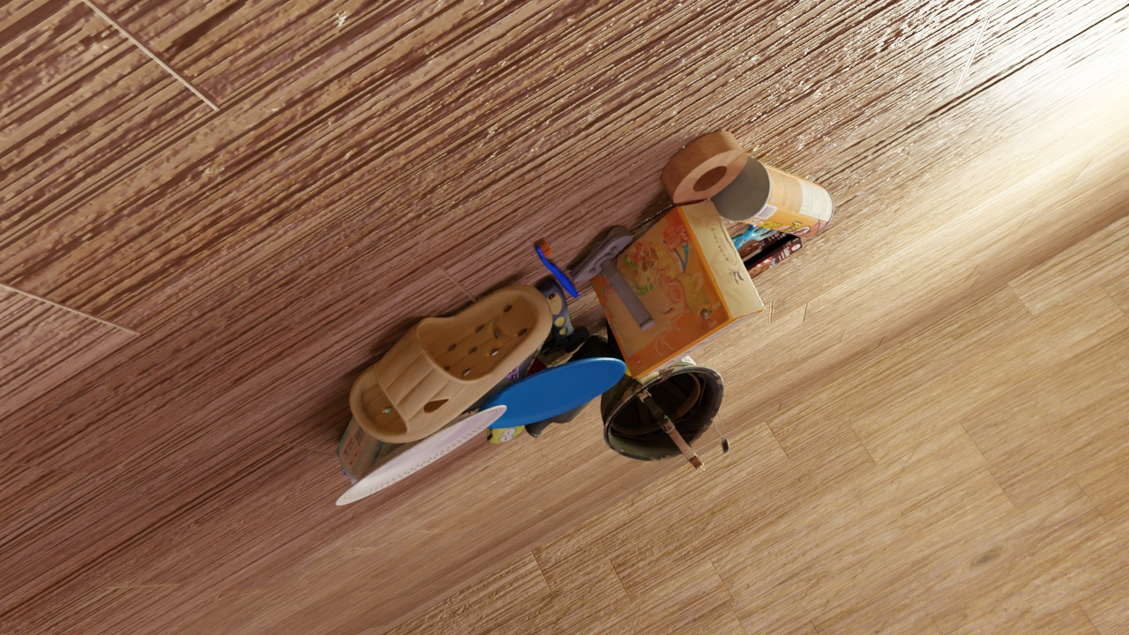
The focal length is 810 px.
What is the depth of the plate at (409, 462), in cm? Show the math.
Edges: (335, 503), (506, 407)
Physical size ≈ 25.0 cm
Size in the image = √((506 − 335)² + (503 − 407)²) = 196 px
Depth = focal length × physical size / size in the image = 810 × 25.0 / 196 = 103.3 cm
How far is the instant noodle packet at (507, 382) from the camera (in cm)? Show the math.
Edges: (469, 409), (540, 361)
Physical size ≈ 13.0 cm
Size in the image = √((540 − 469)² + (409 − 361)²) = 86 px
Depth = focal length × physical size / size in the image = 810 × 13.0 / 86 = 122.4 cm
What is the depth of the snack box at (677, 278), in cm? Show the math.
Edges: (606, 318), (738, 252)
Physical size ≈ 17.9 cm
Size in the image = √((738 − 606)² + (318 − 252)²) = 148 px
Depth = focal length × physical size / size in the image = 810 × 17.9 / 148 = 98.0 cm
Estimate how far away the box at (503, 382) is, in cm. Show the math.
Edges: (461, 415), (542, 345)
Physical size ≈ 14.2 cm
Size in the image = √((542 − 461)² + (415 − 345)²) = 107 px
Depth = focal length × physical size / size in the image = 810 × 14.2 / 107 = 107.5 cm
